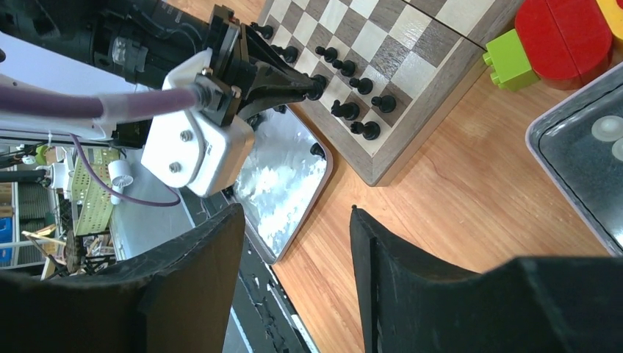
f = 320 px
The lateral move that lines the hand up with the green block is 14 cm right.
The board located at (416, 53) is positioned to the gripper's right.
The side of the gripper that the silver tray located at (284, 176) is on is the left.
Moving straight along its axis, the tool tip reaches the level of the silver tray located at (284, 176) after 18 cm.
